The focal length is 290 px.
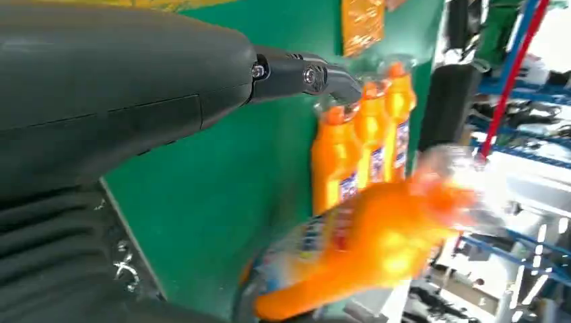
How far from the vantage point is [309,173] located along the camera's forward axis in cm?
43.9

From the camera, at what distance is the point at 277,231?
0.42m

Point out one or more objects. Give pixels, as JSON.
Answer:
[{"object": "held bottle", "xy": [363, 249]}]

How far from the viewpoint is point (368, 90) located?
0.42 m

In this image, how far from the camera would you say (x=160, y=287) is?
0.28 m
